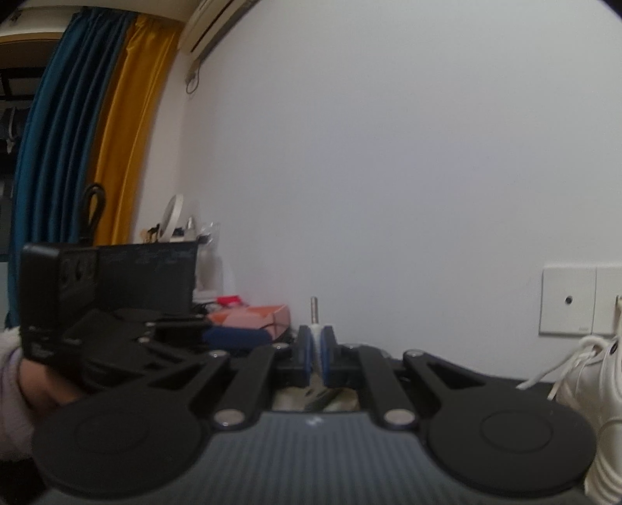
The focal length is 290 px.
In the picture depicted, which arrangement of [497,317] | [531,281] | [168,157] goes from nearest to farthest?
[531,281] → [497,317] → [168,157]

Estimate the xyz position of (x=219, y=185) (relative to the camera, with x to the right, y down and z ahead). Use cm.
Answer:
(-33.6, -28.9, 97.3)

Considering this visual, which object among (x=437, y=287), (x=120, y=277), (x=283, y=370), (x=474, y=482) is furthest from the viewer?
(x=120, y=277)

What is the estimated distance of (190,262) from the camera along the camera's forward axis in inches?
22.61

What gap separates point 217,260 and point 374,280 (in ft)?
2.091

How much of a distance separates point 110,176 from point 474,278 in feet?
4.943

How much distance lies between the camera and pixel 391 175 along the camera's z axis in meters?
0.488

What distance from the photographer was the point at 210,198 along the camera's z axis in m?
1.027

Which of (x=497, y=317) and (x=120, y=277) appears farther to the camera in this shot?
(x=120, y=277)

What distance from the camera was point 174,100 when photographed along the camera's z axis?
133.1 centimetres

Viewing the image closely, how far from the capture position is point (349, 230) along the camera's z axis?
0.562m

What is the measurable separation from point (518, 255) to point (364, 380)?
38.2 centimetres

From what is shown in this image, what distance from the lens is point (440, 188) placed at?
0.421 meters

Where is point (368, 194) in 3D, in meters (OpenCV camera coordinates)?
(0.104, -0.135, 0.527)

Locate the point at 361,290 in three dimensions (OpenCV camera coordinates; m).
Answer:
(0.092, 0.048, 0.542)

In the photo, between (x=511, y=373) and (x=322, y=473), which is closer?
(x=322, y=473)

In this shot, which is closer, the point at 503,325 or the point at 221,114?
the point at 503,325

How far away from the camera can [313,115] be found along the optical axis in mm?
629

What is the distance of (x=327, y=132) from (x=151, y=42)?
1.603 m

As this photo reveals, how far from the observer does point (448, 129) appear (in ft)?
1.311

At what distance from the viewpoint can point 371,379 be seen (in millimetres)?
70

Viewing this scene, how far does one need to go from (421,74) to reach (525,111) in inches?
8.22

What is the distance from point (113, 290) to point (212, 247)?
46.3 cm
